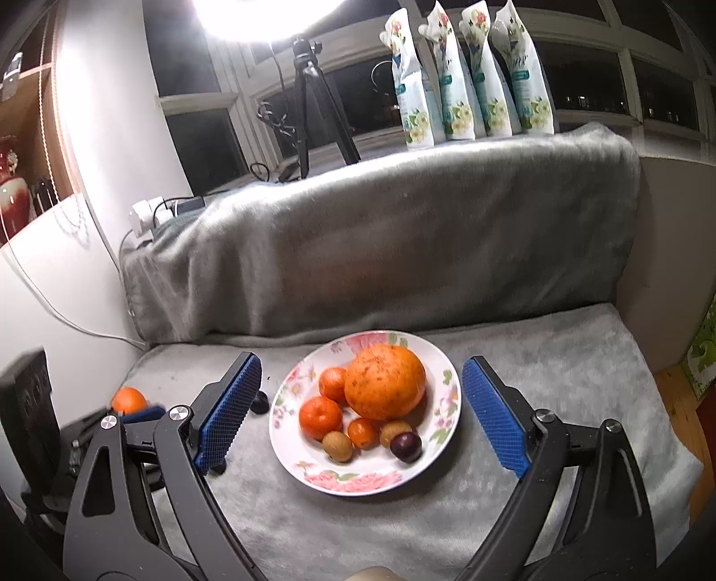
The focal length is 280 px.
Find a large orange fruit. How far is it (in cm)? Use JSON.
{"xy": [386, 378], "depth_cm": 20.6}
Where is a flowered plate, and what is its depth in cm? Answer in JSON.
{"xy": [374, 470], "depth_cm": 18.1}
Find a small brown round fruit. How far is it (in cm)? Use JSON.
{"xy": [336, 444], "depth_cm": 20.1}
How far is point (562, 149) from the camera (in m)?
0.18
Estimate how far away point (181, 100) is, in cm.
56.7
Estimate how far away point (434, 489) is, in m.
0.16
